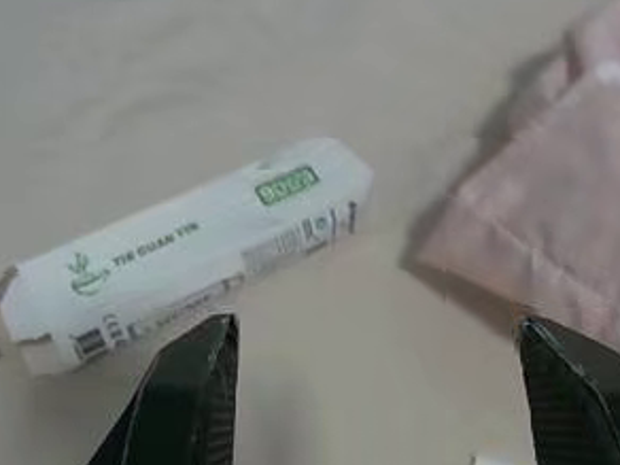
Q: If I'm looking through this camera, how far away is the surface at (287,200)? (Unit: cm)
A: 34.0
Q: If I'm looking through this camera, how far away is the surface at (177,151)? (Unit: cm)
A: 38.3
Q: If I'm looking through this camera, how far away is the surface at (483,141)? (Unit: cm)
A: 38.9
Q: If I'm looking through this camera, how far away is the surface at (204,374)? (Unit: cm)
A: 9.2
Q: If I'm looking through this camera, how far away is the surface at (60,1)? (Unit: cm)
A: 43.3
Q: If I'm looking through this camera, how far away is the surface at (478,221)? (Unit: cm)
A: 31.2
